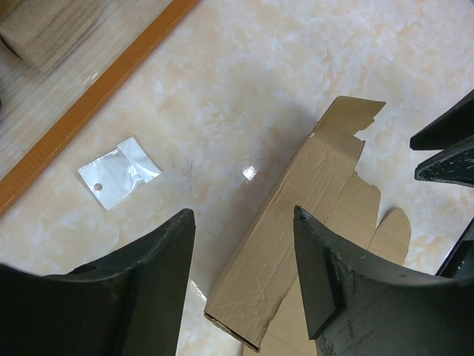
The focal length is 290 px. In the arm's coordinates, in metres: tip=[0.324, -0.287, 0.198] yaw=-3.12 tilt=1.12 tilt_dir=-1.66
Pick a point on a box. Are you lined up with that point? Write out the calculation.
Box: at (320, 181)
Going straight down, the gripper lands at: (210, 232)
Error right in the picture ≈ 0.087 m
Error up in the picture ≈ 0.040 m
Picture right, in the arm's axes = (cos(yaw), sin(yaw)) = (cos(-3.12), sin(-3.12)) = (-1.000, -0.022)
Picture up, in the arm's axes = (-sin(yaw), cos(yaw)) = (0.022, -1.000)
Move = error right × picture right + error up × picture up = 0.087 × (-1.000, -0.022) + 0.040 × (0.022, -1.000) = (-0.086, -0.042) m
New position = tip + move = (0.324, -0.287) + (-0.086, -0.042) = (0.238, -0.329) m
Distance to move = √((-0.086)² + (-0.042)²) = 0.096 m
Lined up (within 0.02 m)? 0.096 ≥ 0.02, so no
